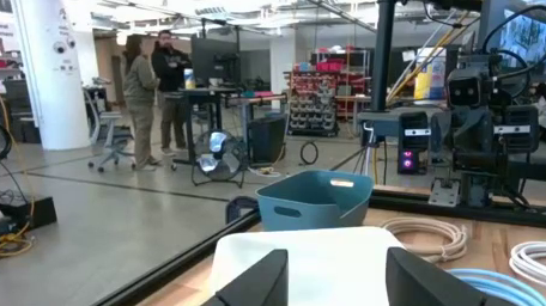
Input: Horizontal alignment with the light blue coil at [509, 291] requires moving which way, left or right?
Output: right
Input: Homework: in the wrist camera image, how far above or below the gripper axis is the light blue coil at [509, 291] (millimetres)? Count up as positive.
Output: -192
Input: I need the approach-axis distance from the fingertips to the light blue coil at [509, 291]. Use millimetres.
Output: 272
